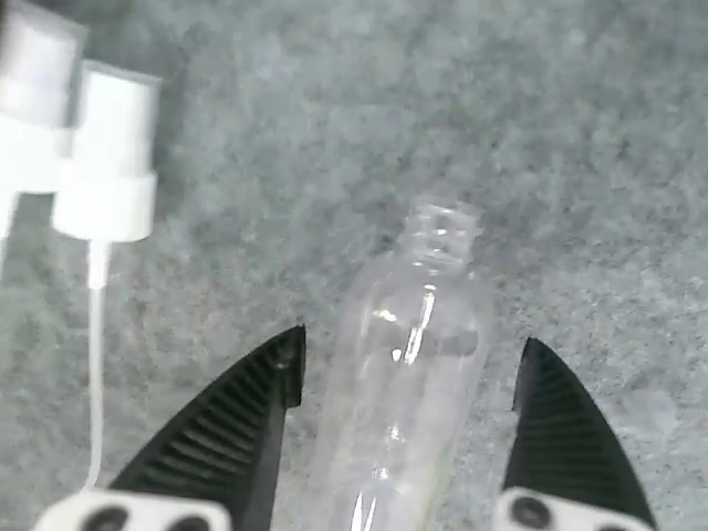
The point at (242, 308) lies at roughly 15.9 cm from the camera.
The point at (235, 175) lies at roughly 14.3 cm from the camera.
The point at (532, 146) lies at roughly 14.4 cm from the camera.
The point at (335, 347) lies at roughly 16.1 cm from the camera.
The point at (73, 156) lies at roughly 12.2 cm from the camera.
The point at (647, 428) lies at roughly 18.3 cm from the camera.
